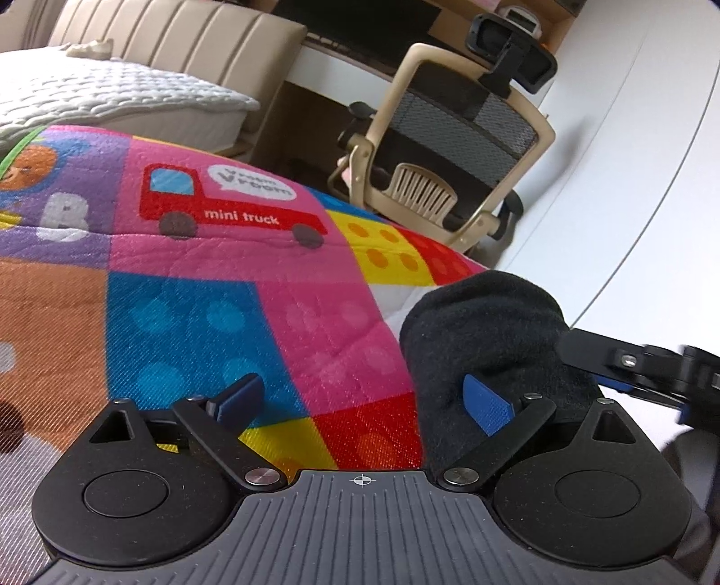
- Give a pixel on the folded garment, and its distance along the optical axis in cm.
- column 486, row 342, 14 centimetres
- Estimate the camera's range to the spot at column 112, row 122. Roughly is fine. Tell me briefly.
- Close to 40 centimetres.
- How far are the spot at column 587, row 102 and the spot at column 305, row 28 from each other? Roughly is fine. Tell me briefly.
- roughly 97 centimetres
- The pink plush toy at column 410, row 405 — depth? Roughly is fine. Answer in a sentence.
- There isn't a pink plush toy in this view.
